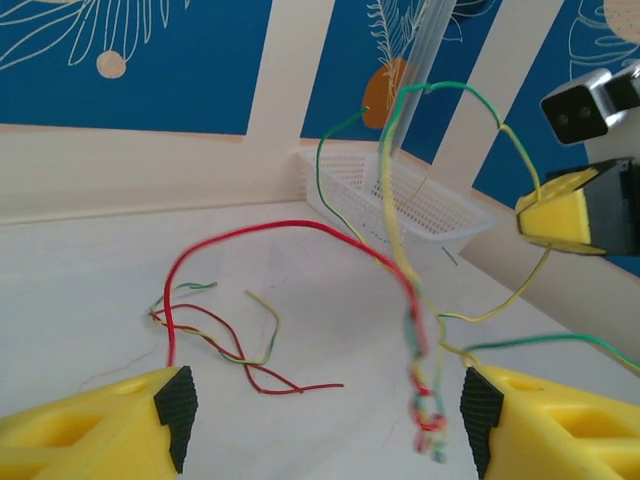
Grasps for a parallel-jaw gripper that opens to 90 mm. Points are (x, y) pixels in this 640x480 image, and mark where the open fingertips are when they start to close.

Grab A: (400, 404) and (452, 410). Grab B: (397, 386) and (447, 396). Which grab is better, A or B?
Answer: B

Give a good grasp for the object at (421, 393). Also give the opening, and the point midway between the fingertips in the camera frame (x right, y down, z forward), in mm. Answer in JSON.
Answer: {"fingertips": [[407, 398], [429, 383]], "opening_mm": 46, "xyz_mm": [115, 178, 459]}

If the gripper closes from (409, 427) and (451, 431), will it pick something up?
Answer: Yes

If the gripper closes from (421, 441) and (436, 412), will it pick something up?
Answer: Yes

